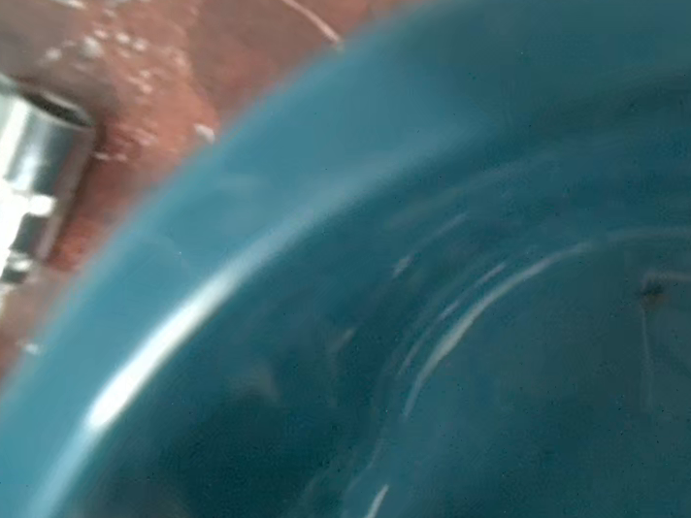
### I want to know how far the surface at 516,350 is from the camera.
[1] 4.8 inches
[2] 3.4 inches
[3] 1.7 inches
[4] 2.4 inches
2

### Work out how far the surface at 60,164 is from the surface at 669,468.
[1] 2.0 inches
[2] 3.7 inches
2

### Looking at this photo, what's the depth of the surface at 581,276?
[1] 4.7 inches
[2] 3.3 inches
2

